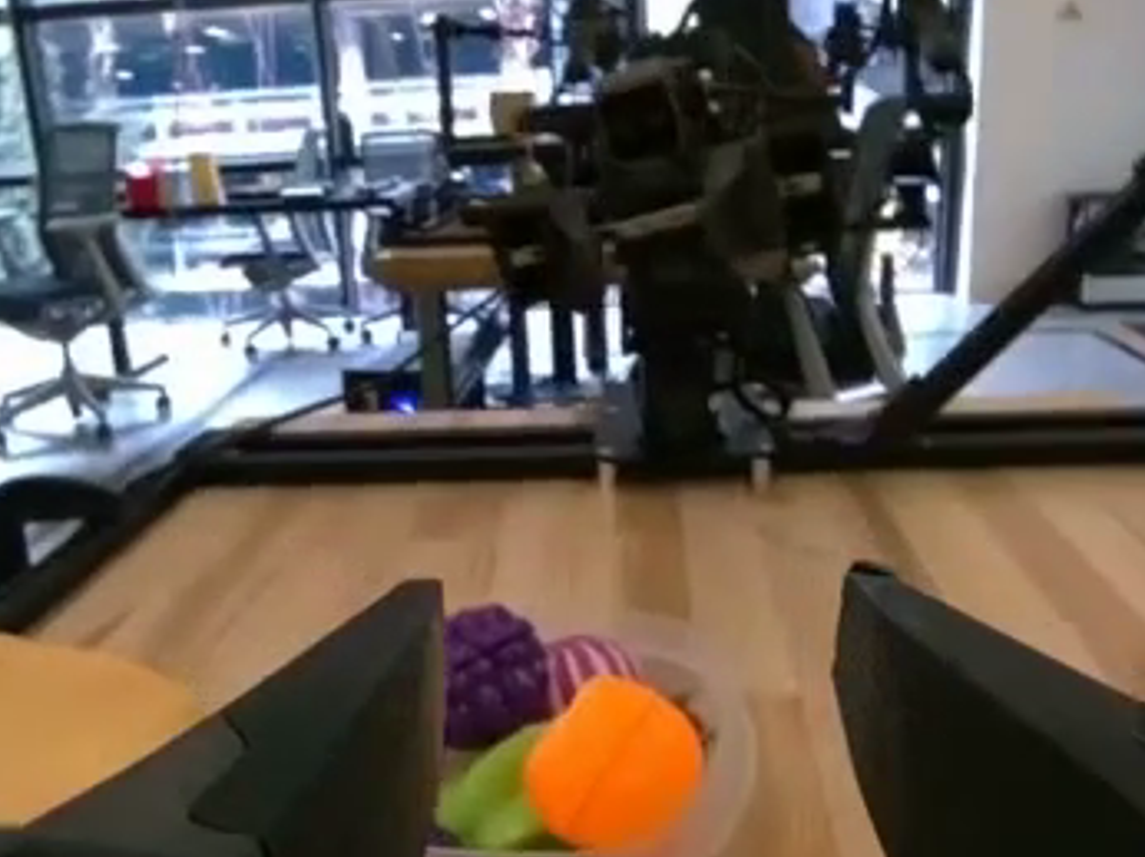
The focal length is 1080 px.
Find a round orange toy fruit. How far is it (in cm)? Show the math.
Pixel: (613, 766)
Edge pixels: (564, 842), (666, 700)
Size in the image = sqrt((666 - 564)^2 + (842 - 700)^2) = 175 px
Actual size: about 5.1 cm
Depth = focal length * actual size / size in the image = 1080 * 5.1 / 175 = 31.5 cm
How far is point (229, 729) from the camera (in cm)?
7.2
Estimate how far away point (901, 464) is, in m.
0.755
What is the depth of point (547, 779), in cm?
31.6
